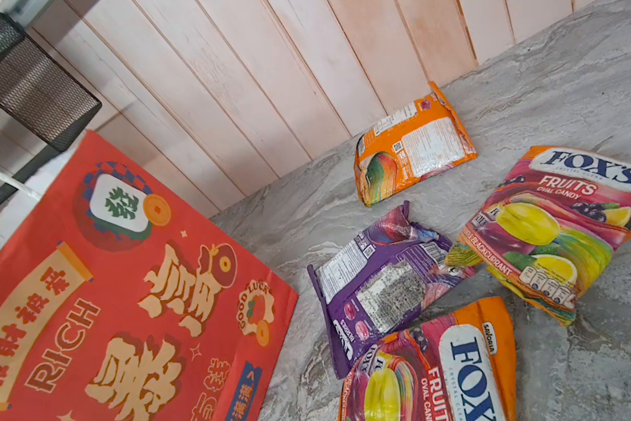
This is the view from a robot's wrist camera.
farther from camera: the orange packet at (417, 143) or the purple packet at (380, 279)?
The orange packet is the more distant one.

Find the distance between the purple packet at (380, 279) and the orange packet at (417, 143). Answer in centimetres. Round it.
It's about 18 cm.

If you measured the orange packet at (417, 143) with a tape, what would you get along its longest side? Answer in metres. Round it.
Around 0.14 m long.

